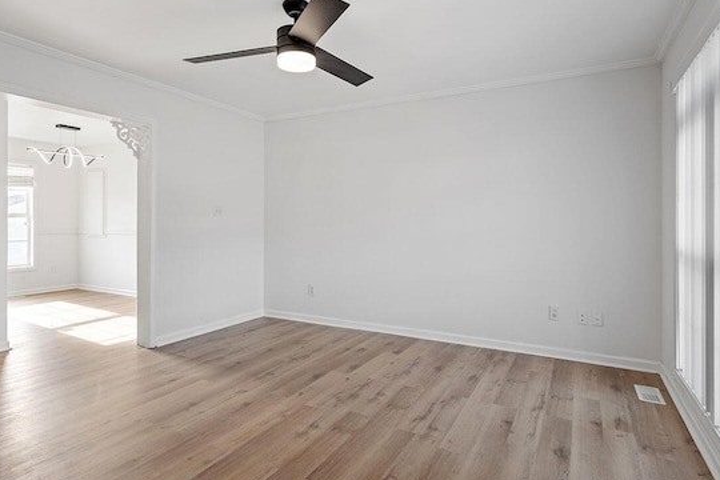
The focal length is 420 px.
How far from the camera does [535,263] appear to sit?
3.79 m

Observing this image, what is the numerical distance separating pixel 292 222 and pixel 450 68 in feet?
8.34

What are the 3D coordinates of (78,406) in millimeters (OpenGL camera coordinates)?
(-1824, -1071, -2710)

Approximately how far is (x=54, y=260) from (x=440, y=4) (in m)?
7.55

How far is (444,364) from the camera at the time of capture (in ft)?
11.7

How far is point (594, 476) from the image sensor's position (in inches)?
80.6

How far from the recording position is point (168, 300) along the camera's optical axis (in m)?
4.10

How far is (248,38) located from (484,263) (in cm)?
280

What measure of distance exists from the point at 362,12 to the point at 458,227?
2241mm

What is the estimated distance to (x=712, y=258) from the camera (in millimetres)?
2169

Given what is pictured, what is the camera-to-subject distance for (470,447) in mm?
2290

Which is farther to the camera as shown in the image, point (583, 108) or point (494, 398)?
point (583, 108)

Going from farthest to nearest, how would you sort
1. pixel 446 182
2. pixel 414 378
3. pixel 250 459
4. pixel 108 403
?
pixel 446 182 → pixel 414 378 → pixel 108 403 → pixel 250 459

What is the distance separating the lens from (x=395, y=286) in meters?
4.46

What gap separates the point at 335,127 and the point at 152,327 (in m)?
2.81

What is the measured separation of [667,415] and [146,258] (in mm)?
4269

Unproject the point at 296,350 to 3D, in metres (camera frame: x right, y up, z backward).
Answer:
(-0.60, -1.03, -3.93)

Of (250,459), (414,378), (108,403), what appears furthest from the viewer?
(414,378)

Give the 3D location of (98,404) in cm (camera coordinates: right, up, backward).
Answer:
(-171, -107, -274)

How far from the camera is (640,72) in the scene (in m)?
3.35

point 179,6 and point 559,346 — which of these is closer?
point 179,6

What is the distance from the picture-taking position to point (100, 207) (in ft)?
23.3

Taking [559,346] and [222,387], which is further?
[559,346]
